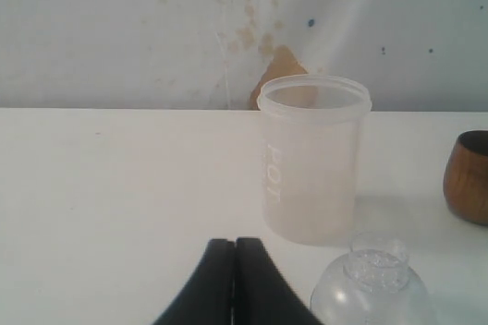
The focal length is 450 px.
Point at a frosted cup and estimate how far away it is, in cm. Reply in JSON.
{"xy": [313, 170], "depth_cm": 39.3}
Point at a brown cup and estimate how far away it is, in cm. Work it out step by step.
Location: (486, 177)
Edges: (483, 130), (483, 225)
Size in pixels = 225 - 130 = 95 px
Physical size: about 9.6 cm
Depth = focal length * physical size / size in pixels = 450 * 9.6 / 95 = 45.5 cm
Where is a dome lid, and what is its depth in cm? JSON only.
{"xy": [376, 303], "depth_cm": 30.1}
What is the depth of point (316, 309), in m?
0.34
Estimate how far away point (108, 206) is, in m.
0.50
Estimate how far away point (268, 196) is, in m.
0.44
